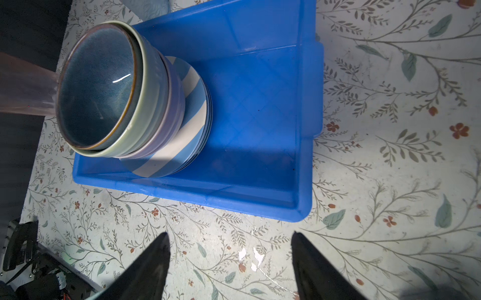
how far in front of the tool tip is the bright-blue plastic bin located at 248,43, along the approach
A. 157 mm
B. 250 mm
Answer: B. 250 mm
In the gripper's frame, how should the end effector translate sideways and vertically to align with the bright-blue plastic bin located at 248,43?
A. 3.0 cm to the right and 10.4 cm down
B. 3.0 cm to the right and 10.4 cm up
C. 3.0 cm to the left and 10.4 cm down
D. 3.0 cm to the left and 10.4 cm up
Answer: B. 3.0 cm to the right and 10.4 cm up
